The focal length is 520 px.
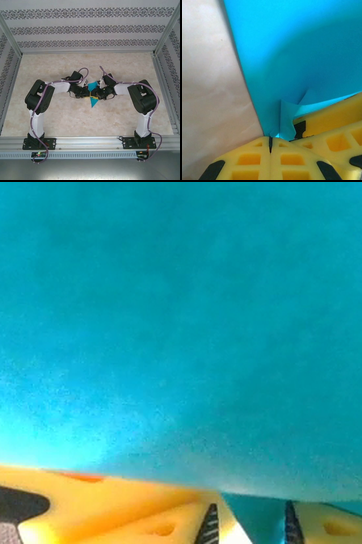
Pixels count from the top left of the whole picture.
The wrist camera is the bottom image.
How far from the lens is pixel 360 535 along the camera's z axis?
0.075 m

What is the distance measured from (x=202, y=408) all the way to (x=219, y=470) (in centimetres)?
1.2

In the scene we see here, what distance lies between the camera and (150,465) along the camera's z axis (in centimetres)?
7.1

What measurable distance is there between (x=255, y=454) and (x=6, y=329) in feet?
0.115

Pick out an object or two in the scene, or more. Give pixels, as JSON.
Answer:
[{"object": "sheet", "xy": [156, 235]}]

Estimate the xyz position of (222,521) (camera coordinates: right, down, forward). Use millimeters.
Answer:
(8, 28, 94)

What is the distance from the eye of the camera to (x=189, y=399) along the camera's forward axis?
6.4 centimetres

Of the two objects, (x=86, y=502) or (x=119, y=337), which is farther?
(x=86, y=502)

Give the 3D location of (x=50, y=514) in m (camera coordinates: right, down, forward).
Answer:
(-0.018, 0.021, 0.077)

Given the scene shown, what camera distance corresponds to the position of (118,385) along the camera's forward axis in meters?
0.062

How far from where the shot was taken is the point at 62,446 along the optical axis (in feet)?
0.227

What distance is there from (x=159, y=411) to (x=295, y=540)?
0.036 m

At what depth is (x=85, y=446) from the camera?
0.224ft

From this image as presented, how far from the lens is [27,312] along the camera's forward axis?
0.186 feet

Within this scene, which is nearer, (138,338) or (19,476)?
(138,338)

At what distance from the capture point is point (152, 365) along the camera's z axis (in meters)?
0.060
